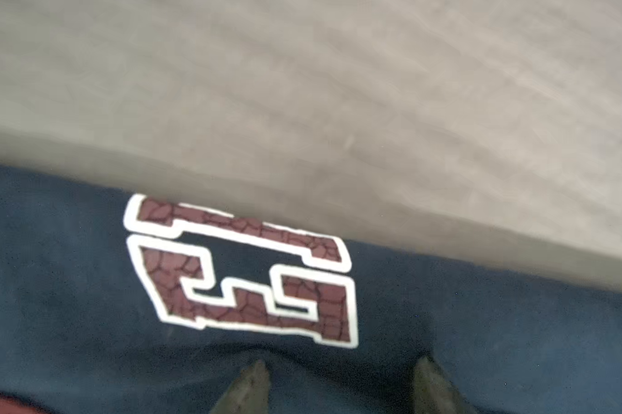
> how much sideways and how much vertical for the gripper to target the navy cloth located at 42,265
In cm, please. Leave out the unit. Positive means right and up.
-8, +3
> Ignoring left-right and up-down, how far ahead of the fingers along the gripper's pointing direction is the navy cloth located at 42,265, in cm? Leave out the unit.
1
